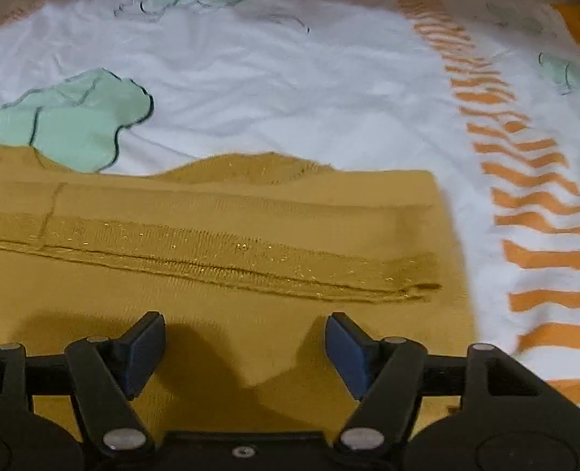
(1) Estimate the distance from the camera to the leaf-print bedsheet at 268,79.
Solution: 34.1 cm
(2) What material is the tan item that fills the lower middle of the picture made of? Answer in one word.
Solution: Fabric
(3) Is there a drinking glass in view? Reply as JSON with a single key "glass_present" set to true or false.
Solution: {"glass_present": false}
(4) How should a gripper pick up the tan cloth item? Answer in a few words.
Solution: Pinch a fold and lift gently
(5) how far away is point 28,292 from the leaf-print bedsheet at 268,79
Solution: 26.7 cm
